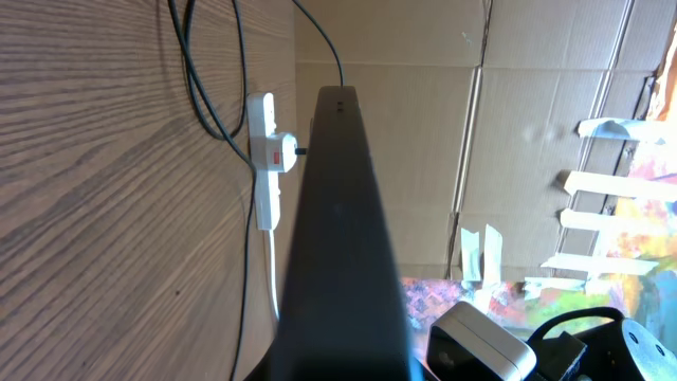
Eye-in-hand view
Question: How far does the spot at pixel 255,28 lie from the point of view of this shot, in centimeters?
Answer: about 48.8 centimeters

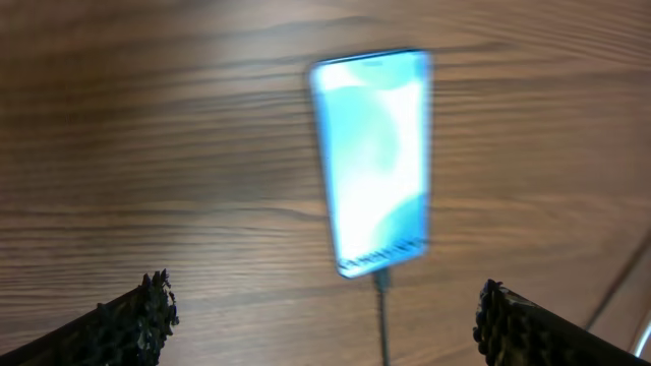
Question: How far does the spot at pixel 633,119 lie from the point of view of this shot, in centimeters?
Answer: about 30.9 centimeters

